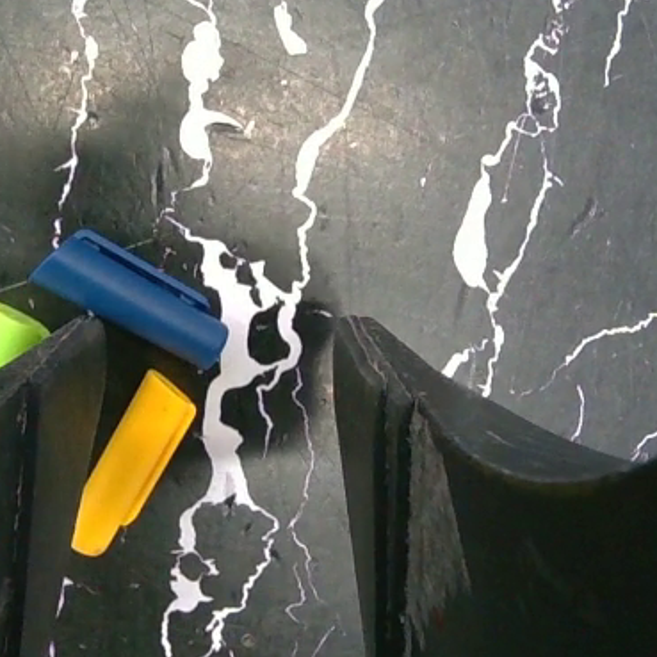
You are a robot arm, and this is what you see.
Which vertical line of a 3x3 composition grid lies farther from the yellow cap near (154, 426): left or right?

Right

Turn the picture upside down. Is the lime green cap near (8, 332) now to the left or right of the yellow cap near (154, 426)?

Right

